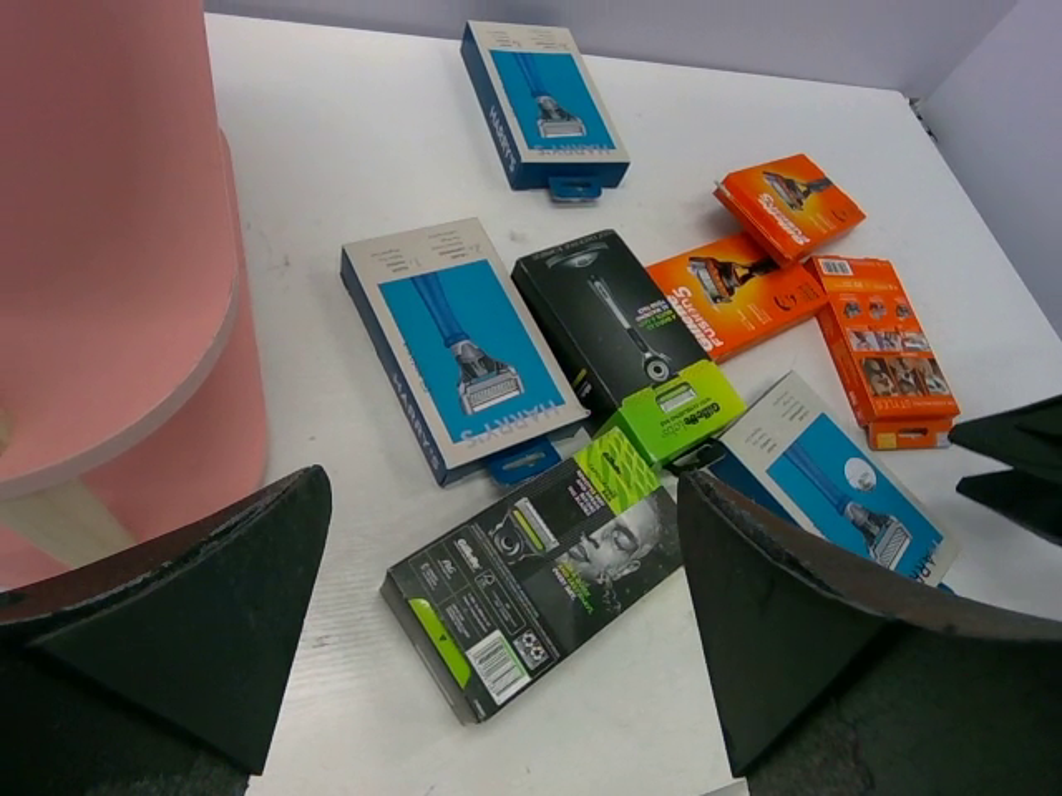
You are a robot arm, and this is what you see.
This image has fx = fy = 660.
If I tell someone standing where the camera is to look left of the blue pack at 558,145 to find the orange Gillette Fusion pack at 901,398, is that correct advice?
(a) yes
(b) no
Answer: (b)
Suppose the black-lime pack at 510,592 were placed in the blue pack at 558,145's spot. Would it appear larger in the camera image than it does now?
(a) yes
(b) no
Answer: (b)
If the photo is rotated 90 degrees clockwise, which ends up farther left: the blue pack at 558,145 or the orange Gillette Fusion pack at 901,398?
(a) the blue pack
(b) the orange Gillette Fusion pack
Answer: (b)
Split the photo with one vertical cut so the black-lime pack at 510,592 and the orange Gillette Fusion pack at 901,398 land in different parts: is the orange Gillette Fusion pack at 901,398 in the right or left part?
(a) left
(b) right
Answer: (b)
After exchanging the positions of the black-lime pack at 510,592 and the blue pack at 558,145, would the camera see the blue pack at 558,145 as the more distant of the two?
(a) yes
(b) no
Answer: (b)
